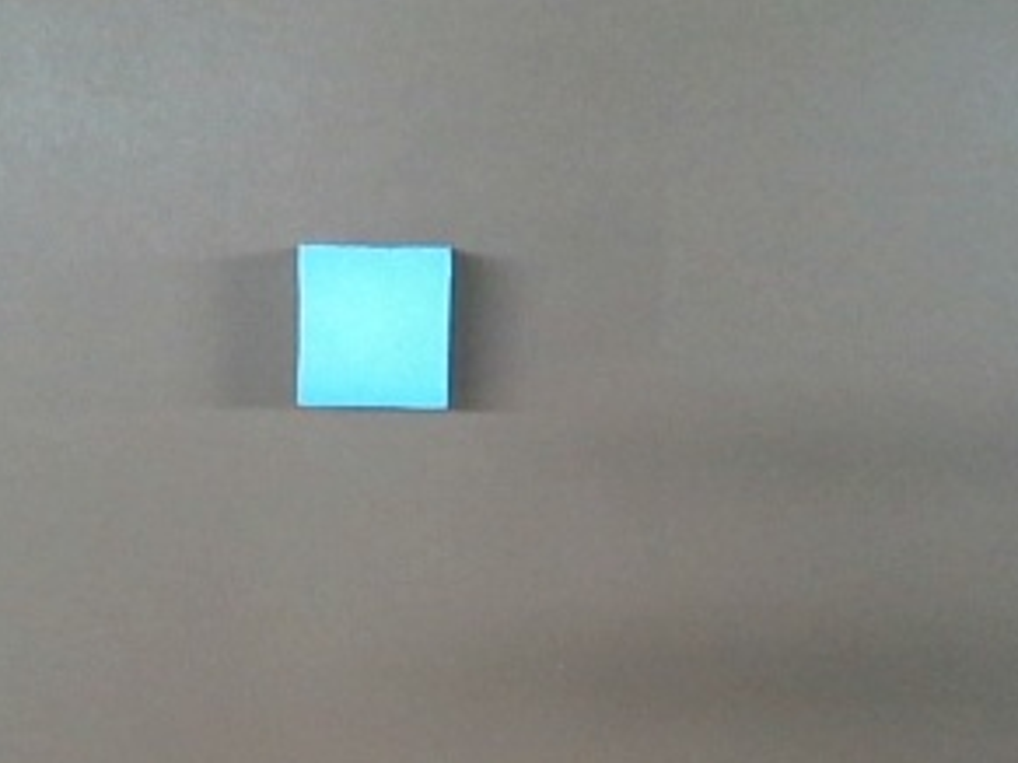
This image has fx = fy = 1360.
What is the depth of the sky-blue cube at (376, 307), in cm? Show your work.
Physical span: about 6.1 cm
Endpoints: (376, 246), (376, 407)
Apparent span = 407 - 246 = 161 px
Depth = focal length * physical span / apparent span = 1360 * 6.1 / 161 = 51.5 cm
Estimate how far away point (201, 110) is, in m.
0.557
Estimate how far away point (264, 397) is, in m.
0.581
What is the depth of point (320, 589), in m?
0.597
